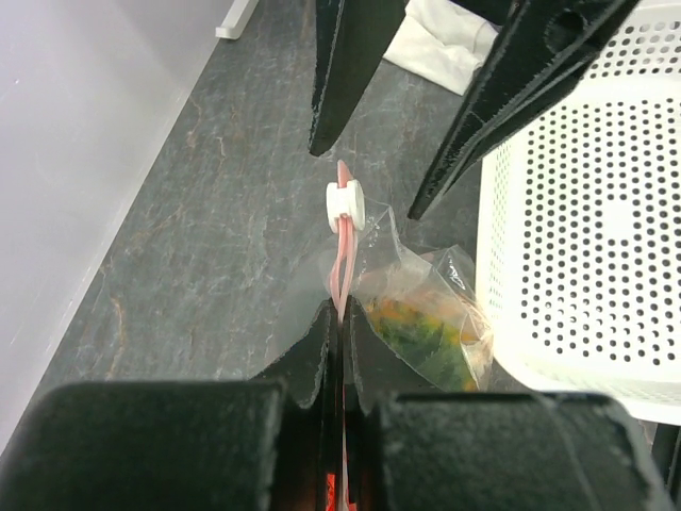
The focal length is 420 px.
1. How far is it from the point at (9,132) over to the point at (321,279)? Measure in cm.
42.2 cm
2. Could you check if the point at (321,279) is closer to the camera than 30 cm?
no
3. farther from camera: the point at (222,143) or the point at (585,364)?
the point at (222,143)
